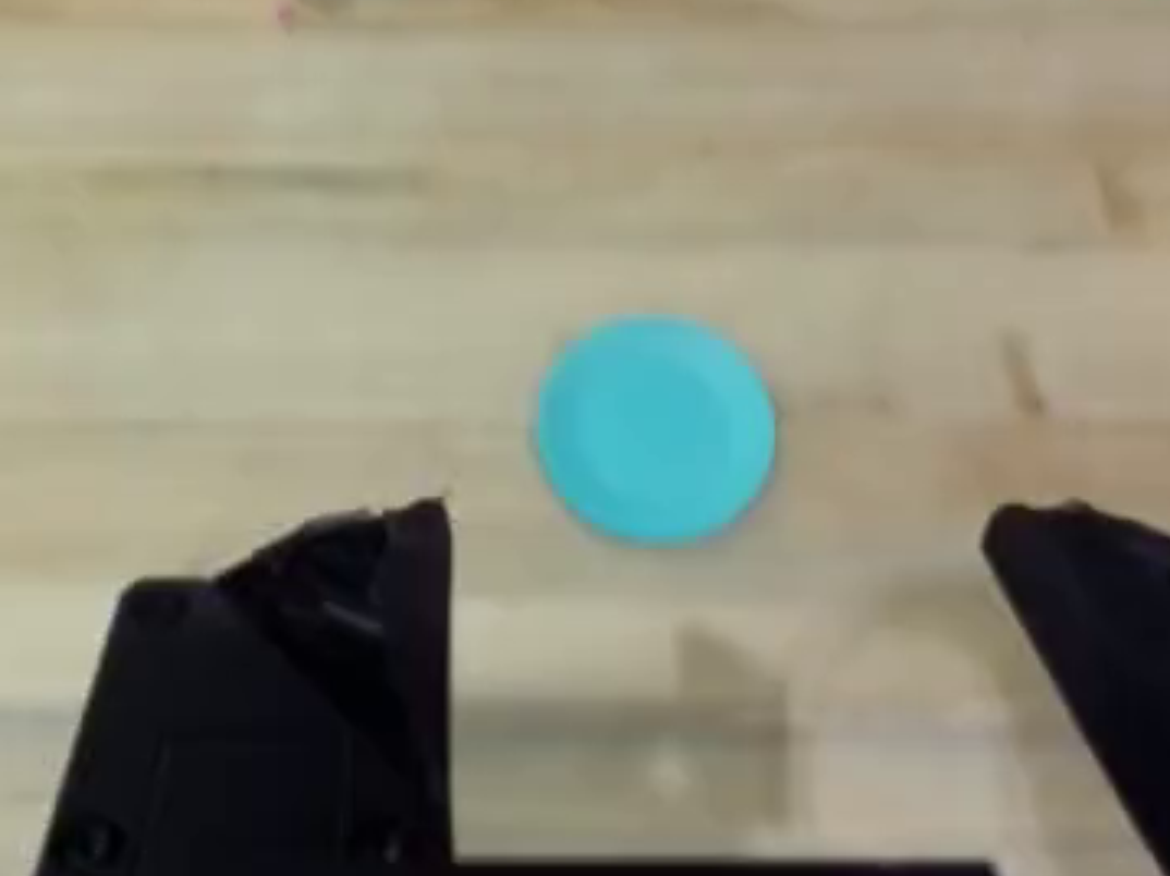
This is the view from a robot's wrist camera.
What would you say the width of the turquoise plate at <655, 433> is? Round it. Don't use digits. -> Five inches
